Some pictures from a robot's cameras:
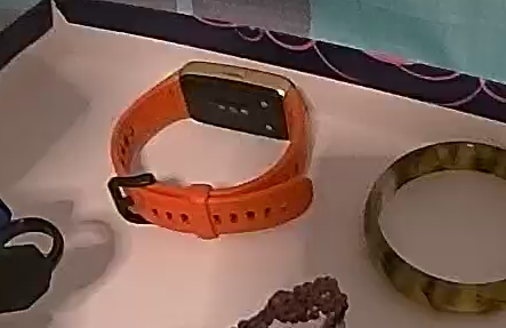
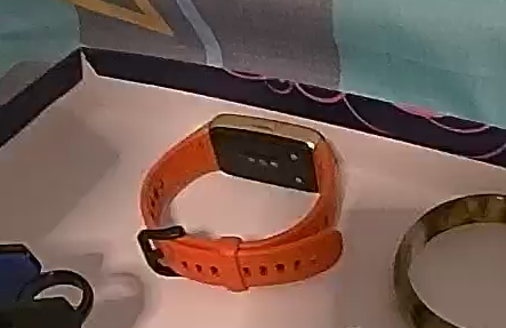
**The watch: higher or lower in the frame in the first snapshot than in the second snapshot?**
Higher

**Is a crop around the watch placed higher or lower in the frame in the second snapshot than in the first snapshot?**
Lower

